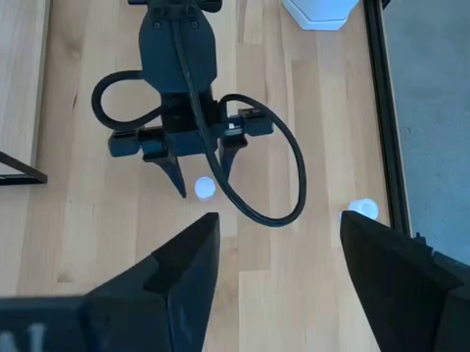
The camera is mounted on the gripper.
The TCP must translate sideways to align with the round white cap located at <206, 186>, by 6.9 centimetres left.
Along where the gripper points, the separation between its tips and the black frame rail located at <31, 176> is 27.3 centimetres.
The side-to-side move that centers the gripper on the black frame rail located at <31, 176> is 28.9 centimetres left.
